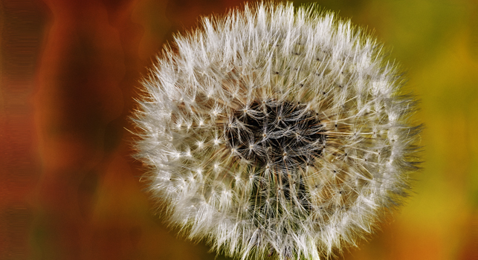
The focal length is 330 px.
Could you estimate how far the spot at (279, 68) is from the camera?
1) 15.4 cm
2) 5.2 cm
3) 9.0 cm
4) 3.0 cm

2

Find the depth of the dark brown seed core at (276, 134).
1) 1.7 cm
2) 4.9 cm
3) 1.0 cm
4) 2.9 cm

2

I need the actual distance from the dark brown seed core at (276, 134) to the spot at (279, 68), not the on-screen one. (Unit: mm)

11 mm

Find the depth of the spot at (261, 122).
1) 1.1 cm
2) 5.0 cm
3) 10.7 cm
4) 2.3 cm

2

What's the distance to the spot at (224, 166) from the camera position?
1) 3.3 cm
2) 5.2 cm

2

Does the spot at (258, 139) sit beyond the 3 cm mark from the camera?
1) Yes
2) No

1

